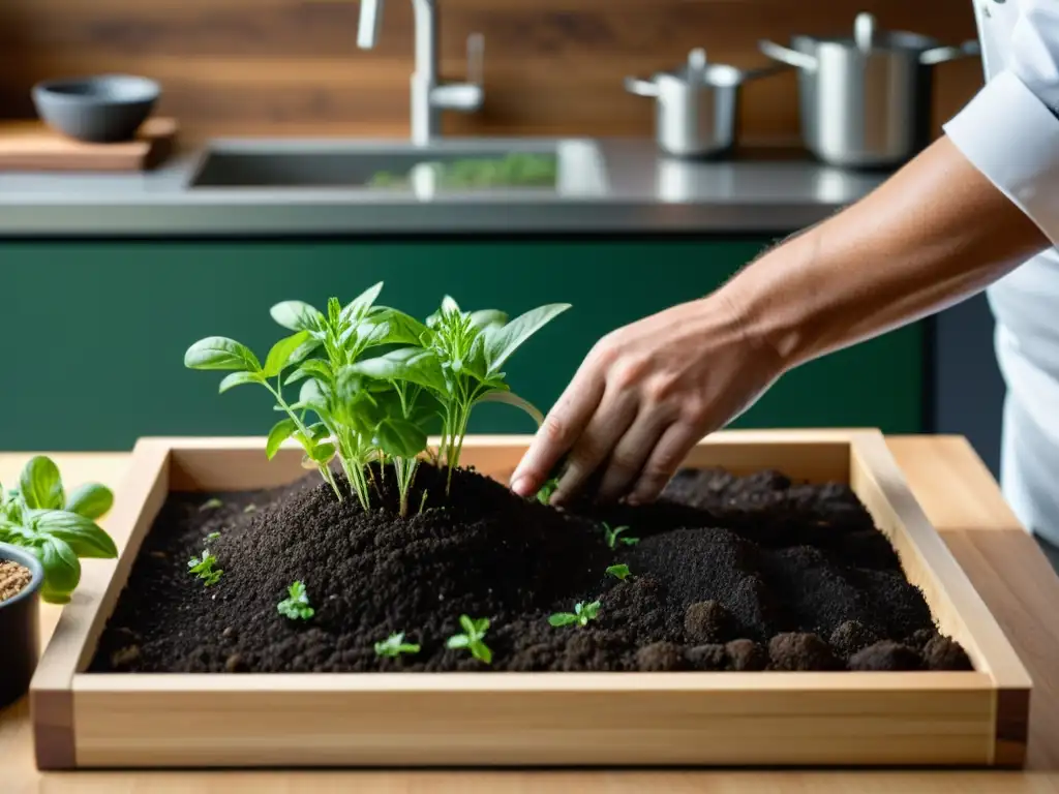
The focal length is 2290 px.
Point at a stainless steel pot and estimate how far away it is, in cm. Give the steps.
Position in the image: (867, 91)
Endpoints: (798, 97), (976, 53)
Span in pixels = √((976 - 798)² + (97 - 53)²) = 183 px
Actual span ≈ 28.2 cm
Distance from the camera = focal length × actual span / span in pixels = 2290 × 28.2 / 183 = 352.9 cm
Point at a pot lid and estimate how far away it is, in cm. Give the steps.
Position in the image: (876, 37)
Endpoints: (796, 36), (939, 42)
Span in pixels = √((939 - 796)² + (42 - 36)²) = 143 px
Actual span ≈ 22.7 cm
Distance from the camera = focal length × actual span / span in pixels = 2290 × 22.7 / 143 = 363.5 cm
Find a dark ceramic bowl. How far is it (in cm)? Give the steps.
Position in the image: (96, 105)
Endpoints: (36, 107), (157, 100)
Span in pixels = √((157 - 36)² + (107 - 100)²) = 121 px
Actual span ≈ 18.8 cm
Distance from the camera = focal length × actual span / span in pixels = 2290 × 18.8 / 121 = 355.8 cm
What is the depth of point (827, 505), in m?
2.47
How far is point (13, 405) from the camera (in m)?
3.41
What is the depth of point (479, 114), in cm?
387.1
